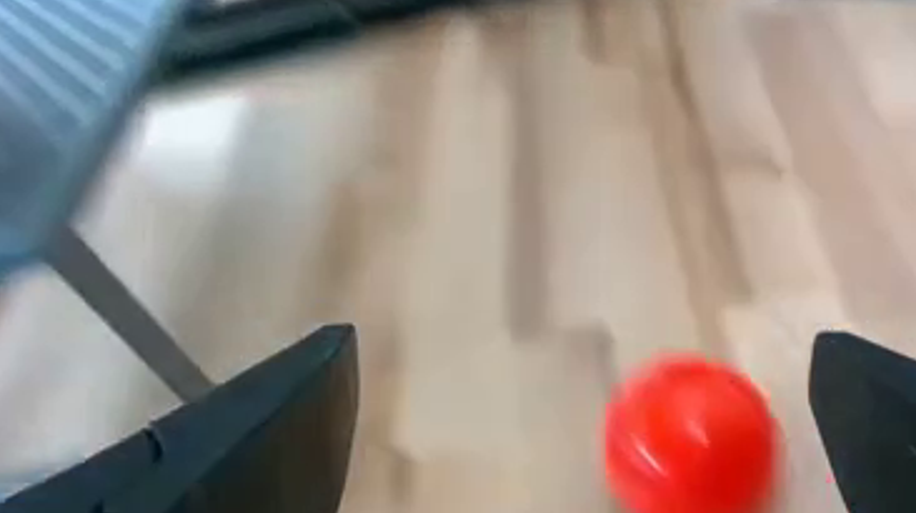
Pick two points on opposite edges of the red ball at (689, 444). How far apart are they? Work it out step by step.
True size ≈ 5.0 cm
Endpoints: (606, 444), (777, 444)
Apparent size = 777 - 606 = 171 px
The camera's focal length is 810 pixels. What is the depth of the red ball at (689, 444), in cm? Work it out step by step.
Depth = focal length · true size / apparent size = 810 · 5.0 / 171 = 23.7 cm
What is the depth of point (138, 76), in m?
0.292
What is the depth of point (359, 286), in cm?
37.9
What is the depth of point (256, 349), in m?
0.368
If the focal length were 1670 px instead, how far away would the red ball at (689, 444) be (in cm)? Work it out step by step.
Depth = focal length · true size / apparent size = 1670 · 5.0 / 171 = 48.8 cm
